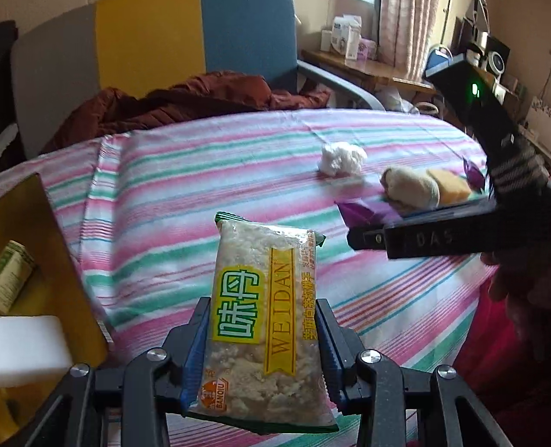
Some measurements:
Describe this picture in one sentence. A black gripper has its jaws on either side of a clear packet with green and yellow labels, above a table with a striped cloth, with a box at the left and another black robot arm at the right.
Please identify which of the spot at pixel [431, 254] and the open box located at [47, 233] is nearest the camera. The spot at pixel [431, 254].
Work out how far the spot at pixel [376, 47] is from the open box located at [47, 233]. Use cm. 173.8 cm.
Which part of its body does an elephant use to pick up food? Its trunk
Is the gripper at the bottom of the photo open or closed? It is open, with its two jaws apart.
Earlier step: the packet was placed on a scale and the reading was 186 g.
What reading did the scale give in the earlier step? The scale read 186 g.
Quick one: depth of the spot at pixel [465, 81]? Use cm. 9.6 cm.
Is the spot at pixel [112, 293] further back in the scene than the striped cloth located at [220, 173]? No.
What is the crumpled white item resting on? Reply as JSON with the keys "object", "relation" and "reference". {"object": "crumpled white item", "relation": "on", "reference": "striped tablecloth"}
